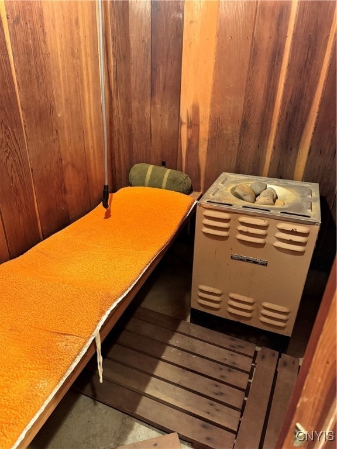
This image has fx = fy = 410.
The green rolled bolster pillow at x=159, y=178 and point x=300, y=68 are 97 centimeters apart.
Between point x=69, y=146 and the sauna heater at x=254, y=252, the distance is 108 centimeters.
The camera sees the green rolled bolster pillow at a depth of 246 centimeters.
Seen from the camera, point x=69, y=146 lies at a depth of 212 centimeters.
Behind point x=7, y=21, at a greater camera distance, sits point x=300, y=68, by 38 centimeters.
